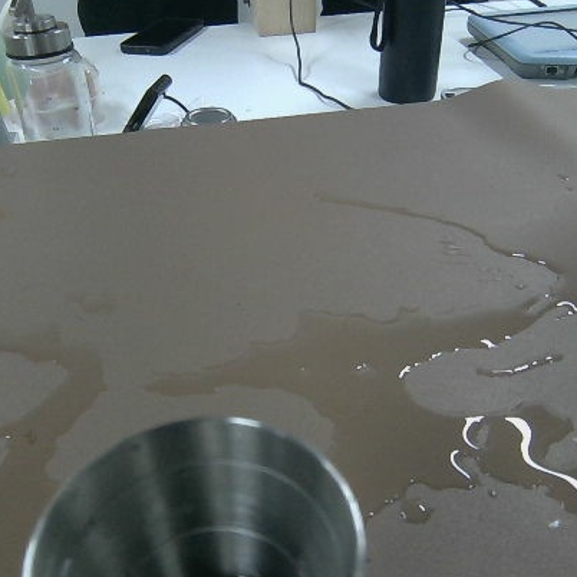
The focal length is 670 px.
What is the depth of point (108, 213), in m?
0.41
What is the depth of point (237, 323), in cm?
31.9
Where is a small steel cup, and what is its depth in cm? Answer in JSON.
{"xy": [210, 537], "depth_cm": 12.3}
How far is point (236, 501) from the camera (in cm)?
11.8
